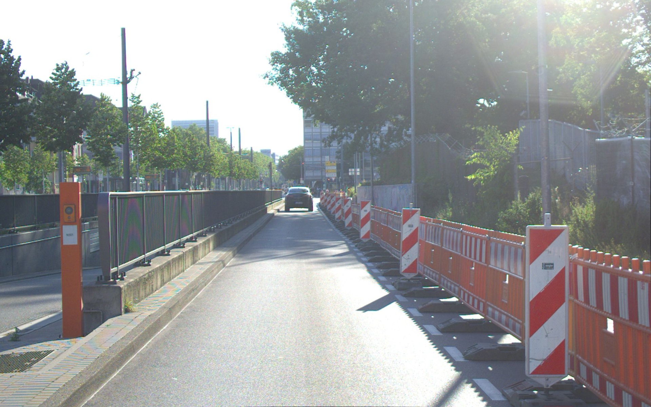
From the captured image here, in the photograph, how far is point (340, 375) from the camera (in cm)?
964

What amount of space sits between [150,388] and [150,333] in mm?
2350

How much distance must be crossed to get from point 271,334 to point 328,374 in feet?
8.04

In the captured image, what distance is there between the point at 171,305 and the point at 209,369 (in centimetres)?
434

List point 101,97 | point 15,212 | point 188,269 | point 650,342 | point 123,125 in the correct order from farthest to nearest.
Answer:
point 123,125 → point 101,97 → point 15,212 → point 188,269 → point 650,342

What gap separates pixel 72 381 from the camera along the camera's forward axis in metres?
8.47

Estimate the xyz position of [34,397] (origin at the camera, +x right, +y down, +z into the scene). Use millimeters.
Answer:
(-1965, 1334, 7890)

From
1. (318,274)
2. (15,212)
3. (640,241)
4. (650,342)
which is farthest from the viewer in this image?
(15,212)

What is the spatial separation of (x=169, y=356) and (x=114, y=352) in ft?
2.59

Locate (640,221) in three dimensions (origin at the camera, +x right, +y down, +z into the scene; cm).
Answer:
(547, 39, 2003)

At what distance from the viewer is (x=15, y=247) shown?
28658 mm

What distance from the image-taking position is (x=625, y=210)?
20.7 metres

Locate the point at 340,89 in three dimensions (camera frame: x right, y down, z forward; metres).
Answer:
(1.08, -6.82, 72.28)

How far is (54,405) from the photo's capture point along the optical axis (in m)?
7.53

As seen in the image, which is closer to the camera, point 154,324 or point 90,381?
point 90,381

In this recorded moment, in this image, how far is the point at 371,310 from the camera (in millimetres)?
15218

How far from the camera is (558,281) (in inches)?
314

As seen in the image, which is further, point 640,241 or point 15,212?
point 15,212

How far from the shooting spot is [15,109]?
112ft

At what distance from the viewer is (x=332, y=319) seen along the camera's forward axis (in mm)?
13975

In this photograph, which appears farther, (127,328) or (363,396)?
(127,328)

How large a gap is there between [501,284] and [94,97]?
33323mm

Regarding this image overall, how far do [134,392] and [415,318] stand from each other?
20.1ft
